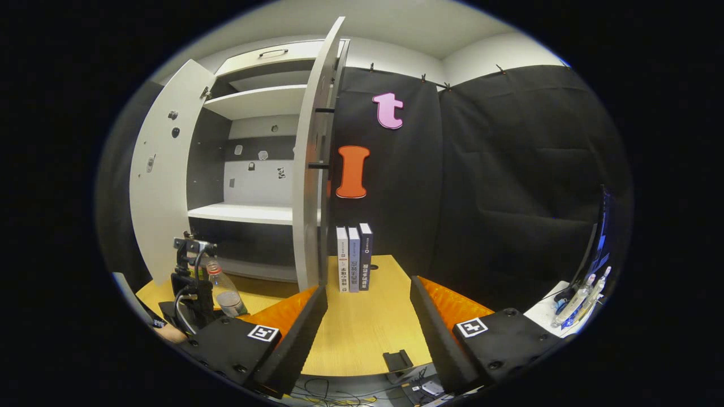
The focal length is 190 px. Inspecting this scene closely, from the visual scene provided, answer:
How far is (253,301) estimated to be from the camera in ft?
1.558

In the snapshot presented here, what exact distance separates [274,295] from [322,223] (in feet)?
1.309

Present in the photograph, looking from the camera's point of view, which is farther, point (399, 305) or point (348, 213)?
point (348, 213)

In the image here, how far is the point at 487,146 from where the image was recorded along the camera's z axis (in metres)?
0.742

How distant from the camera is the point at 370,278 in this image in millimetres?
761

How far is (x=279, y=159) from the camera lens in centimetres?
70.5

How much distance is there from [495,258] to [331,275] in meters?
0.815

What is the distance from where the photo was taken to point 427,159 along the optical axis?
3.220 feet

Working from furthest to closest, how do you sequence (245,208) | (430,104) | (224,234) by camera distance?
(430,104) → (224,234) → (245,208)

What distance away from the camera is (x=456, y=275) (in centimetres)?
89.2

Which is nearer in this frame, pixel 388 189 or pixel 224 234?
pixel 224 234

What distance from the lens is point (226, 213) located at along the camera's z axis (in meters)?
0.454

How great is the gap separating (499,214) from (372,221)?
0.687 metres

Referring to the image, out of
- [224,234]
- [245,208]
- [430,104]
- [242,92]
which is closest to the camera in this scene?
[242,92]

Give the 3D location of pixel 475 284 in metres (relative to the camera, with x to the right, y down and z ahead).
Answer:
(0.623, 0.476, 0.766)

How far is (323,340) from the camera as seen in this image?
354 mm

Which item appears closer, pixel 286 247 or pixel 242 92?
pixel 242 92

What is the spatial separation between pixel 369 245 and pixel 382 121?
0.771 metres

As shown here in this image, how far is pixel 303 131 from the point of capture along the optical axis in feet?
0.664

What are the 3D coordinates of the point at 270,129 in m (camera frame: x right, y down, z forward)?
(-0.415, -0.401, 0.665)

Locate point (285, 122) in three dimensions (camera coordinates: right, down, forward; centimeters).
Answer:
(-34.7, -43.5, 67.3)

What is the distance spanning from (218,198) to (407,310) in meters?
0.935

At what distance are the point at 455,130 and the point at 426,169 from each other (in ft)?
1.164
